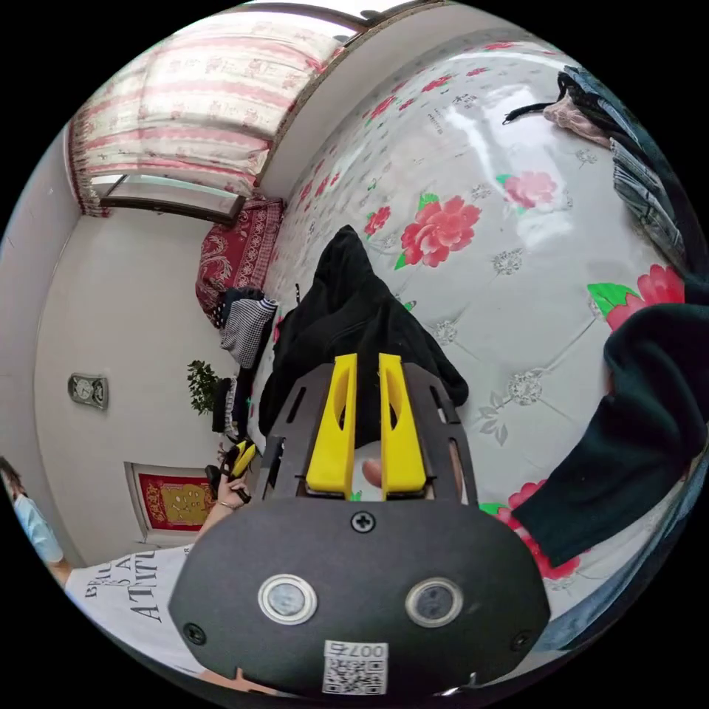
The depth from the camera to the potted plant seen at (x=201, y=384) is 46.4 inches.
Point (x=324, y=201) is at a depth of 26.0 inches.
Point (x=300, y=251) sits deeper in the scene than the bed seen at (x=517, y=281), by 23.2 inches.
